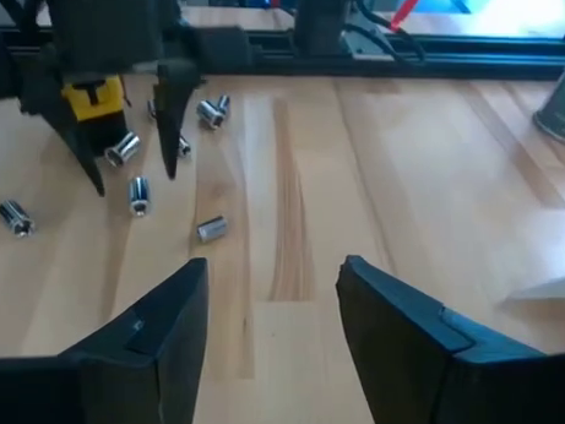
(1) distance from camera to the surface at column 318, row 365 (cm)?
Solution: 23.1 cm.
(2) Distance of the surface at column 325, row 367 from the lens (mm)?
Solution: 231 mm.
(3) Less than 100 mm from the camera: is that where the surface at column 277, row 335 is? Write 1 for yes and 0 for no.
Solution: 0
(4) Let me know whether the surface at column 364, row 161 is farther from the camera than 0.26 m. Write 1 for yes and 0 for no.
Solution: 1
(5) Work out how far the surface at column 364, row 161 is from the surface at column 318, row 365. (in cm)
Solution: 19.2 cm.
